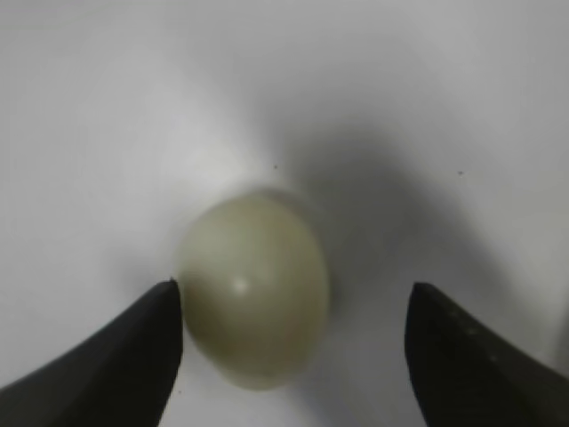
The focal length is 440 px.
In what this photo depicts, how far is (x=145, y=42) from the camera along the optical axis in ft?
0.496

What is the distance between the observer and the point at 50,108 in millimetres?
151

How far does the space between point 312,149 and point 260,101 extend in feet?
0.082

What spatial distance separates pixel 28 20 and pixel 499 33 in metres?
0.164

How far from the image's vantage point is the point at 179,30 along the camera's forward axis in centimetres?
15.2

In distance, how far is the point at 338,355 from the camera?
0.170 meters

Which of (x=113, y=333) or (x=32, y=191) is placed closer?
(x=113, y=333)

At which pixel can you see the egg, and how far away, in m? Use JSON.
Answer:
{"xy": [253, 290], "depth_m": 0.125}

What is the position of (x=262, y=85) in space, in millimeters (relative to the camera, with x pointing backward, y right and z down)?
(-155, -8, -40)

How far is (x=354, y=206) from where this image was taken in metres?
0.163

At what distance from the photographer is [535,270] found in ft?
0.563

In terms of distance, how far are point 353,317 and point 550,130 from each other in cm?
10.2

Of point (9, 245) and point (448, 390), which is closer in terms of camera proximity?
point (448, 390)

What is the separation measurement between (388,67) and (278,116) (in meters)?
0.043

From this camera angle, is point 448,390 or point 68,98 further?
point 68,98

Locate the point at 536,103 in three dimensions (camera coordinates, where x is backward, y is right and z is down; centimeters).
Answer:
(-16.4, 9.4, -3.5)

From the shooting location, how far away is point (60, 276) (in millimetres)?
158

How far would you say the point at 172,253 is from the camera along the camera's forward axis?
6.29 inches
